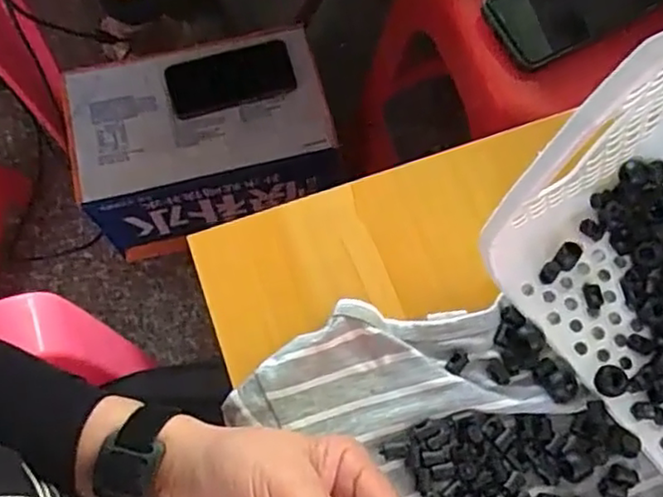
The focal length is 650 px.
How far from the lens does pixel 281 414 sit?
14.58 inches

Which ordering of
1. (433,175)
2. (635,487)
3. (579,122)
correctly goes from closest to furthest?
(579,122) → (635,487) → (433,175)

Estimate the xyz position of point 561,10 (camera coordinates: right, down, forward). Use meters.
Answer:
(0.254, -0.263, 0.716)

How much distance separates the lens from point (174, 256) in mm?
968

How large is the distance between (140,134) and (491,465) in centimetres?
65.6

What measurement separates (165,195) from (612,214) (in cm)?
58.3

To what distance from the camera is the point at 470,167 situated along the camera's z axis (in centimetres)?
45.3

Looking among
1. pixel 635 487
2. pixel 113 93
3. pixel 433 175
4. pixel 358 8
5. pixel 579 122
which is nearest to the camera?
pixel 579 122

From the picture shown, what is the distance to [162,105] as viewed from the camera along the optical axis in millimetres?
865

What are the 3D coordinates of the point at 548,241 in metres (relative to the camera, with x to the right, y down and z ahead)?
(0.131, -0.004, 0.392)

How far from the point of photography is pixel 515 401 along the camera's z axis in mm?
369

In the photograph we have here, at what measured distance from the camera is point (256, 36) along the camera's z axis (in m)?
0.883

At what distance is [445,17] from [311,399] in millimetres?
462

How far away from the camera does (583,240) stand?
40.4 centimetres

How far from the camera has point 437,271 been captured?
1.657ft

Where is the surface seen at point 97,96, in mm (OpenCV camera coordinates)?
(-309, -201, 856)

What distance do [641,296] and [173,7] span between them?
0.908 m

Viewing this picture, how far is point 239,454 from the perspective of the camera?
12.59 inches

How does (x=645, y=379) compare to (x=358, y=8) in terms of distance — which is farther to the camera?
(x=358, y=8)

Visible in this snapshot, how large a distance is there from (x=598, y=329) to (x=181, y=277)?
701 millimetres

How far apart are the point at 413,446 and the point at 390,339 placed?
0.062m

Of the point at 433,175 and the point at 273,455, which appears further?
the point at 433,175

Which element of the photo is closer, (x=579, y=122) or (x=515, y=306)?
(x=579, y=122)
